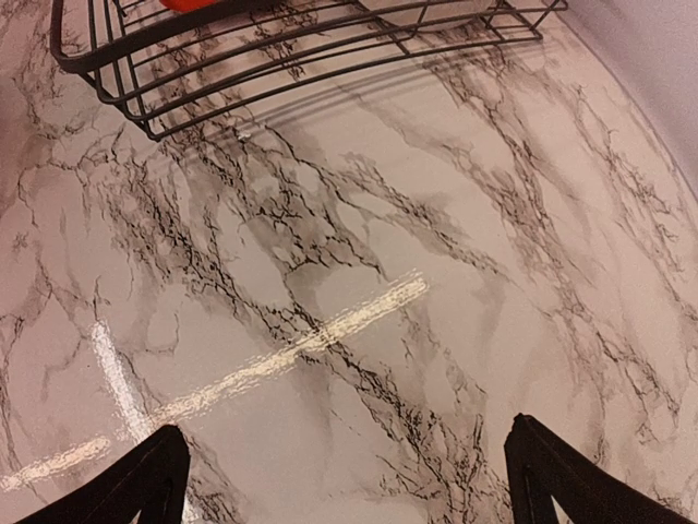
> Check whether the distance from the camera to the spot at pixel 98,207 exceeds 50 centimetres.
No.
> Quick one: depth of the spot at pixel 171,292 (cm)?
Around 20.4 centimetres.
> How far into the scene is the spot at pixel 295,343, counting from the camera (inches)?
Around 7.9 inches.
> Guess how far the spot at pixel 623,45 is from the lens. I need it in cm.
Around 28.7 centimetres.
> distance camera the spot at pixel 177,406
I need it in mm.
Around 186 millimetres.
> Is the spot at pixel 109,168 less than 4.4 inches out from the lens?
No.
